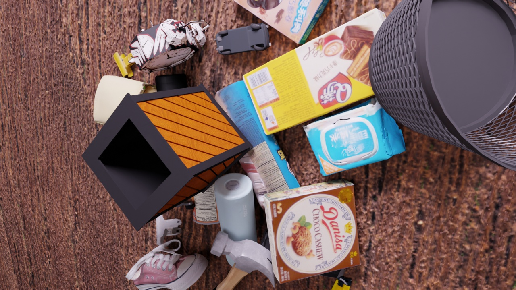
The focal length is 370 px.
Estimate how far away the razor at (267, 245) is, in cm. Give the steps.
Edges: (262, 238), (342, 276)
Physical span parallel to the image plane ~ 16.1 cm
Apparent span = sqrt((342 - 262)**2 + (276 - 238)**2) = 89 px
Depth = focal length * physical span / apparent span = 370 * 16.1 / 89 = 66.9 cm
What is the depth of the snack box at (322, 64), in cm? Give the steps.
Edges: (247, 87), (385, 17)
Physical span parallel to the image plane ~ 24.2 cm
Apparent span = sqrt((385 - 247)**2 + (87 - 17)**2) = 155 px
Depth = focal length * physical span / apparent span = 370 * 24.2 / 155 = 57.8 cm
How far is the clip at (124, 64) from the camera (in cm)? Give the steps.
Edges: (121, 53), (129, 77)
Physical span parallel to the image plane ~ 5.3 cm
Apparent span = sqrt((129 - 121)**2 + (77 - 53)**2) = 25 px
Depth = focal length * physical span / apparent span = 370 * 5.3 / 25 = 78.4 cm
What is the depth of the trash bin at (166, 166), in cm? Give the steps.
Edges: (104, 186), (217, 102)
Physical span parallel to the image plane ~ 22.0 cm
Apparent span = sqrt((217 - 104)**2 + (186 - 102)**2) = 141 px
Depth = focal length * physical span / apparent span = 370 * 22.0 / 141 = 57.7 cm
